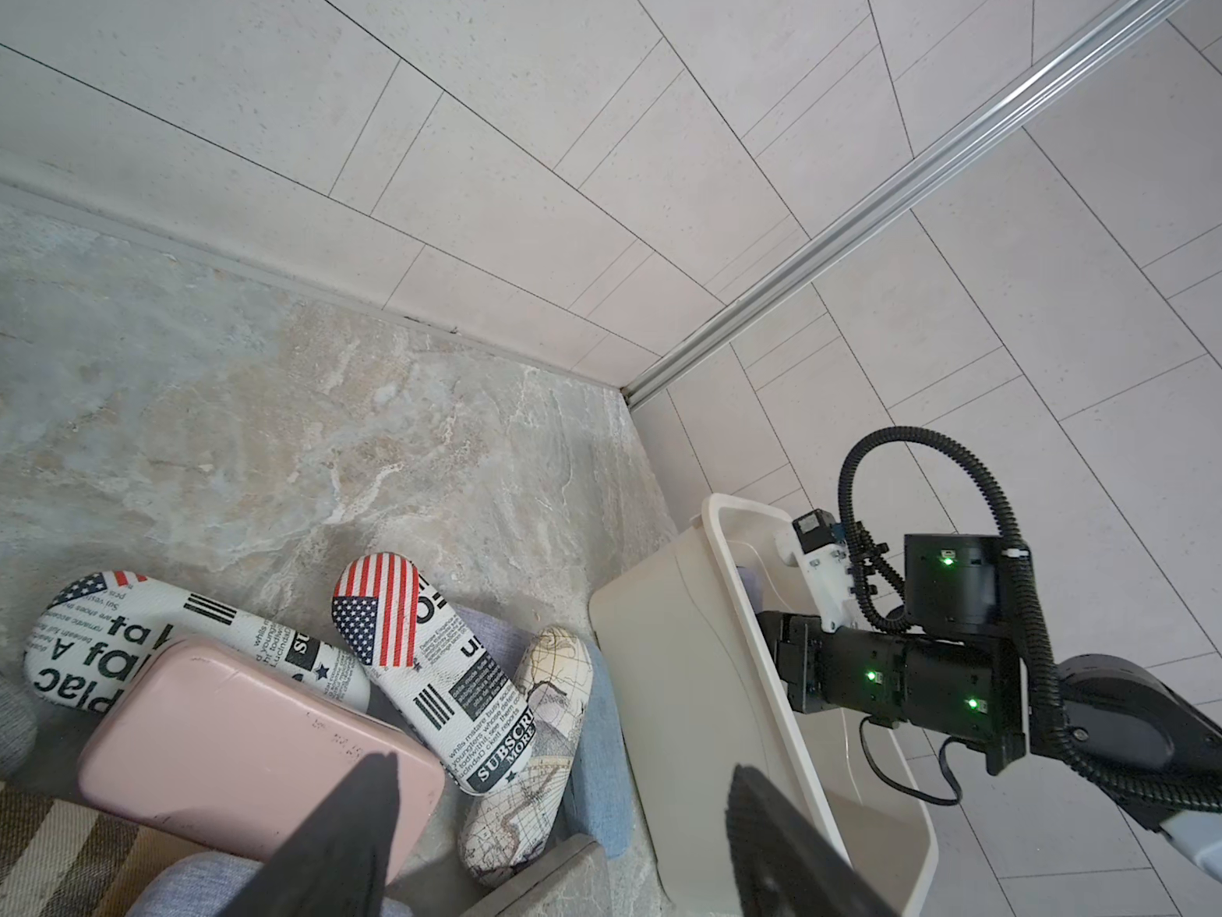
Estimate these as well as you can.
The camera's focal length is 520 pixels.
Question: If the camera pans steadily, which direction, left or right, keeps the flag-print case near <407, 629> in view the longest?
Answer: left

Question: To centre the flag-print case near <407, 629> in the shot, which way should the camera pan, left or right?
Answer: left

